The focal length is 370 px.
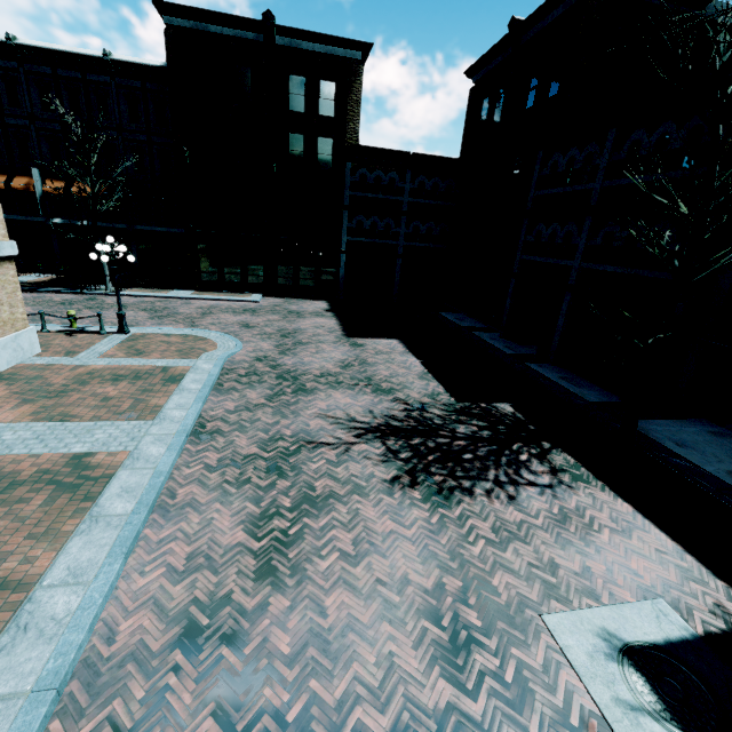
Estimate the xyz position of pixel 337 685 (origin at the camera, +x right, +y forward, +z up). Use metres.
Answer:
(-0.31, 4.09, -3.57)

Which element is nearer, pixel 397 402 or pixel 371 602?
pixel 371 602

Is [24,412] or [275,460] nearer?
[275,460]

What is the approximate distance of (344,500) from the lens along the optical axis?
690 centimetres

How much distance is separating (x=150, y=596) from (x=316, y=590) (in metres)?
2.18

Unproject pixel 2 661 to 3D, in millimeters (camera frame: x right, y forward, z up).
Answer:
(-3882, 3912, -3160)

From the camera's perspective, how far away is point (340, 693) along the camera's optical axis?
402cm

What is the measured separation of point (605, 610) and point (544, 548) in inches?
44.5

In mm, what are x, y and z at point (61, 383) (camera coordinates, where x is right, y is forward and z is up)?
(-8484, 10188, -493)

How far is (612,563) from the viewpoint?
6031 millimetres

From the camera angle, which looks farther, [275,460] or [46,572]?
[275,460]

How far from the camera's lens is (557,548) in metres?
6.23

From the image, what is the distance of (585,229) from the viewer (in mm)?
13836

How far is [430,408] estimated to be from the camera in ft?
35.8

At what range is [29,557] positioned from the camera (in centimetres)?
512

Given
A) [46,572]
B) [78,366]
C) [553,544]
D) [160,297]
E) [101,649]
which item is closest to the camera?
[101,649]

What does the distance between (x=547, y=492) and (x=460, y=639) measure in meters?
4.03

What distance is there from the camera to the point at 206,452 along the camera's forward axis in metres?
7.95

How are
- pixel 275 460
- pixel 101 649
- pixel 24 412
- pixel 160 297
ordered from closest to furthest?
pixel 101 649 → pixel 275 460 → pixel 24 412 → pixel 160 297

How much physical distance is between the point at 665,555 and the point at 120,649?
8239 millimetres

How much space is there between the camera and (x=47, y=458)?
23.5 feet

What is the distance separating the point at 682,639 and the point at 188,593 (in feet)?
21.9

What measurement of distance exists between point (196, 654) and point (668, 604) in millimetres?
6540
